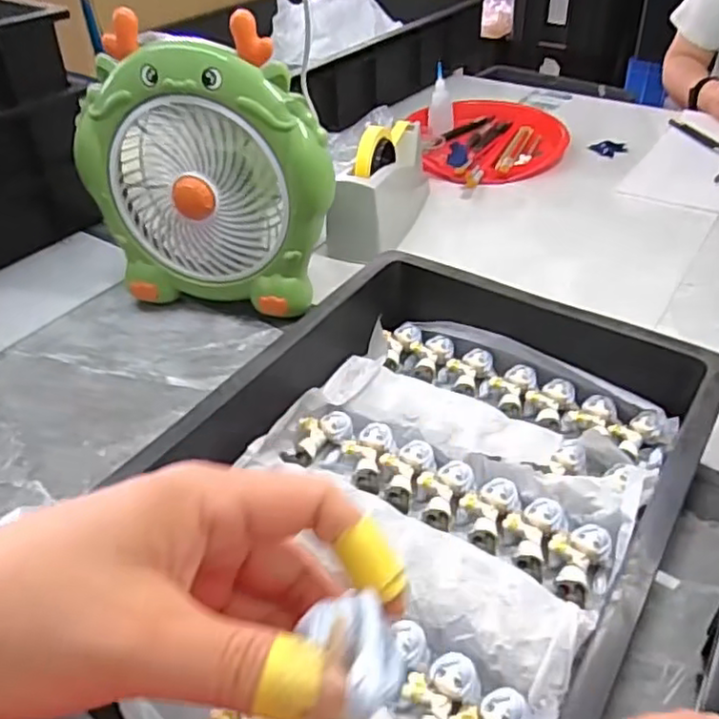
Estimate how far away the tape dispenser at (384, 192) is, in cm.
81.3
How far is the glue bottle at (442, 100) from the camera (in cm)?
103.6
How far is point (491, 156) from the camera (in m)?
0.97
